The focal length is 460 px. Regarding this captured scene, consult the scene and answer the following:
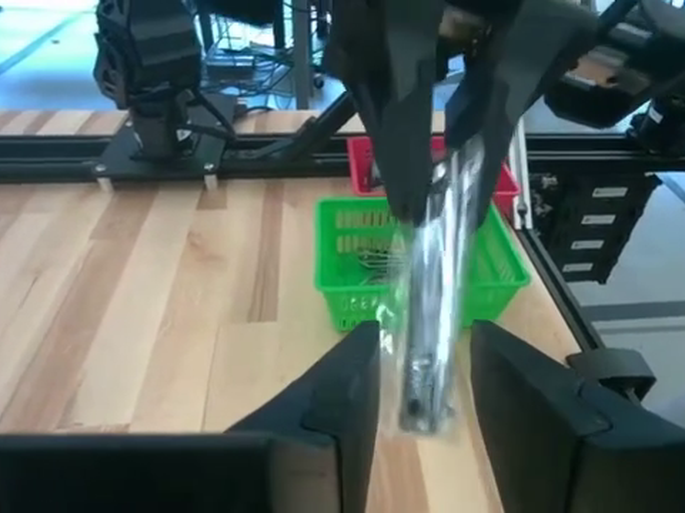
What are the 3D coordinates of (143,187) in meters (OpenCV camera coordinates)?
(-0.211, -0.074, 0.517)

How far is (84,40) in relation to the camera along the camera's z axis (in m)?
3.613

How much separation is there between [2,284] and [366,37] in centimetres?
39.0

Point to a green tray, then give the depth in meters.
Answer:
(503, 271), 0.350 meters

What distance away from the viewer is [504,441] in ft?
0.263

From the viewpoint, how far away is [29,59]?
3.274m

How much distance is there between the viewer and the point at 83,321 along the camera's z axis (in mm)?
370

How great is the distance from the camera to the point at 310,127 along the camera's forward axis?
0.509 m

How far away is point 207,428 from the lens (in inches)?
11.74

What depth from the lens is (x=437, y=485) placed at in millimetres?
265

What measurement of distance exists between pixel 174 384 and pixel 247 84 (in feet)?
8.354

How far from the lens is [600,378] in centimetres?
30.9

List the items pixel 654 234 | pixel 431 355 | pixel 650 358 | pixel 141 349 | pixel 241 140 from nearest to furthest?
pixel 431 355
pixel 141 349
pixel 241 140
pixel 650 358
pixel 654 234

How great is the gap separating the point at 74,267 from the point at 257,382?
210 millimetres

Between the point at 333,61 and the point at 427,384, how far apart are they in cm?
11.7

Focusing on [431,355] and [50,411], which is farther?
[50,411]

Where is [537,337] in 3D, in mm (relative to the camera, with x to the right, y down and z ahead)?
(153, 63, 348)

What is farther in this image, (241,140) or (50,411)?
(241,140)
